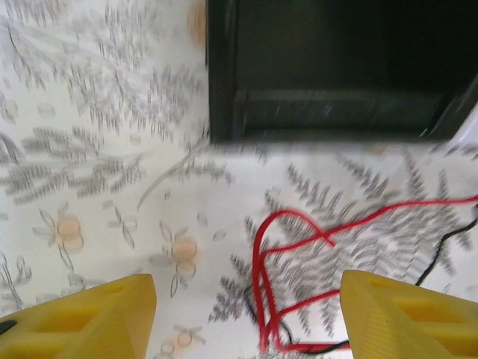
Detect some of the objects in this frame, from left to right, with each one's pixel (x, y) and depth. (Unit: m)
red wire: [259, 257], 0.153 m
black plastic box: [279, 69], 0.166 m

